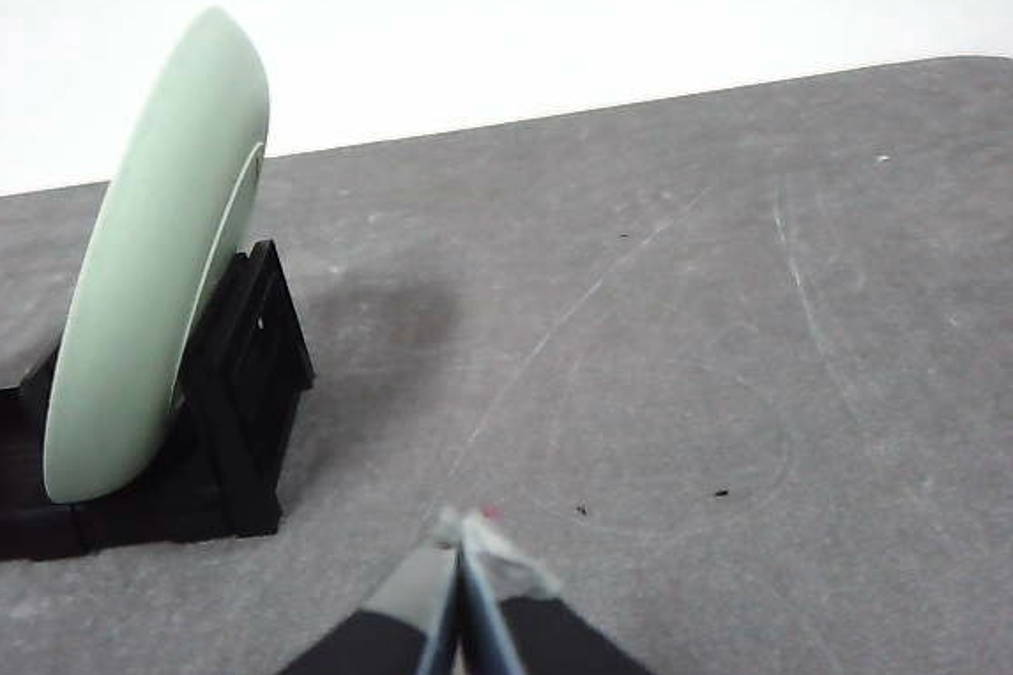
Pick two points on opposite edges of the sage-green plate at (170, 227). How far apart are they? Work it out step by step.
Real size ≈ 17.4 cm
Opposite edges: (62, 500), (244, 34)
Apparent size = sqrt((244 - 62)^2 + (500 - 34)^2) = 500 px
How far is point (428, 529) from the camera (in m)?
0.307
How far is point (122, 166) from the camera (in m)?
0.227
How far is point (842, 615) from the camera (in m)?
0.248
